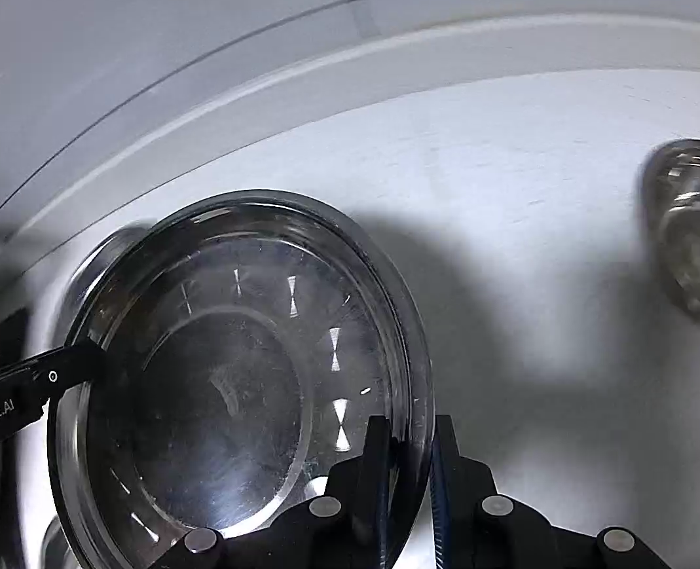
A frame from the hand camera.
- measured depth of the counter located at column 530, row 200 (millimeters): 224
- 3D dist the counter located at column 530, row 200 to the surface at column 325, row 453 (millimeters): 185
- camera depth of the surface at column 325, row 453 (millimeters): 142
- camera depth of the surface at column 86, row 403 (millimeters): 180
